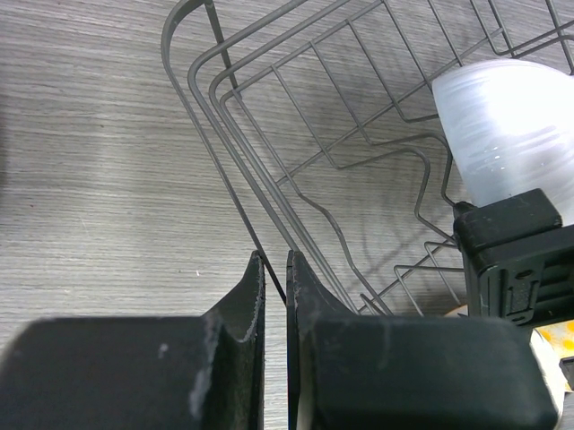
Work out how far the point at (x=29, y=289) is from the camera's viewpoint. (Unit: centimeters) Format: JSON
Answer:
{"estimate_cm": 22}
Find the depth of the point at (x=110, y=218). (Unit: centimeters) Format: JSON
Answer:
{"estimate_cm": 23}
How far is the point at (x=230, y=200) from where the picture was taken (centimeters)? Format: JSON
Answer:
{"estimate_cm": 24}
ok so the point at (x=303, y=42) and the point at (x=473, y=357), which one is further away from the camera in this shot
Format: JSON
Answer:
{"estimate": "point at (x=303, y=42)"}
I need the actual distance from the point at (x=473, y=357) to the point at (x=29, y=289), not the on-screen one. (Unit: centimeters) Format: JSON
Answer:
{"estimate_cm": 26}
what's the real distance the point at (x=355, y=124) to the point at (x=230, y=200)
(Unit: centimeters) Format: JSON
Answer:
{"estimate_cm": 11}
